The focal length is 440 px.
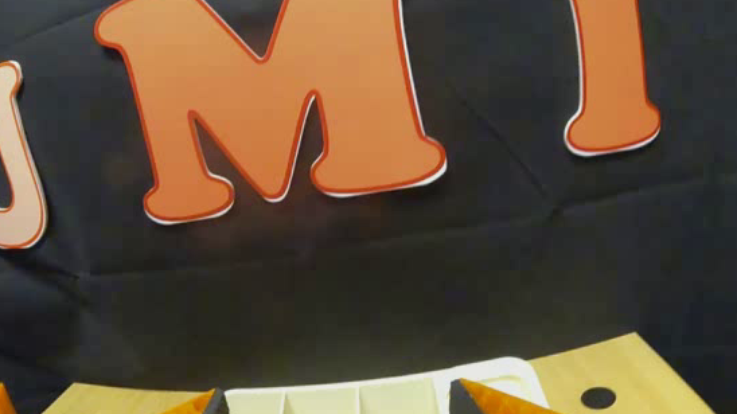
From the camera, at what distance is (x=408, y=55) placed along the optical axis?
1.250 ft

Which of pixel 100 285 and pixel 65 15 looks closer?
pixel 65 15

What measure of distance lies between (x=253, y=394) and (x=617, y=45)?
1.835 feet

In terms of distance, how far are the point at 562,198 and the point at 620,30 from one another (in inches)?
8.59

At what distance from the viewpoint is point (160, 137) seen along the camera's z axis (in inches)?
16.70

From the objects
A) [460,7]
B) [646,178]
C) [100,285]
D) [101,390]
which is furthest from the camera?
[101,390]

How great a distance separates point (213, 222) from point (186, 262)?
0.084m

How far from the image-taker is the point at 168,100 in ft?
1.330

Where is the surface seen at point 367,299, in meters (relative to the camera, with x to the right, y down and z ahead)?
(0.001, 0.126, 0.506)

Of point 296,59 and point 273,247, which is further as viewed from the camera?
point 273,247

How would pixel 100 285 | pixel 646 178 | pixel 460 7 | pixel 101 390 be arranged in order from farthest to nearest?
pixel 101 390 → pixel 100 285 → pixel 646 178 → pixel 460 7

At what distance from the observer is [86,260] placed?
0.509 metres

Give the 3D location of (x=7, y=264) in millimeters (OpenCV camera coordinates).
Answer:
(-584, 109, 510)

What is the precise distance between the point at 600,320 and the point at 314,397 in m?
0.398

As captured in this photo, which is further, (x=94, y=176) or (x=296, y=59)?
(x=94, y=176)

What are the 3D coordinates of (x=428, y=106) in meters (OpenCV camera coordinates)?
(0.059, -0.109, 0.401)

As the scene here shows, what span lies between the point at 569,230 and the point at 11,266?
814 millimetres

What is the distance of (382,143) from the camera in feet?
1.361

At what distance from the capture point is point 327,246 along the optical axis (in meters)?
0.474

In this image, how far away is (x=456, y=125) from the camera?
40.8cm

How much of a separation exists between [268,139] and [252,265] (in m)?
0.178

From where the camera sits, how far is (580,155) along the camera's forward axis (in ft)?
1.356

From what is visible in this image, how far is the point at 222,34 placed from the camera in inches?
14.79
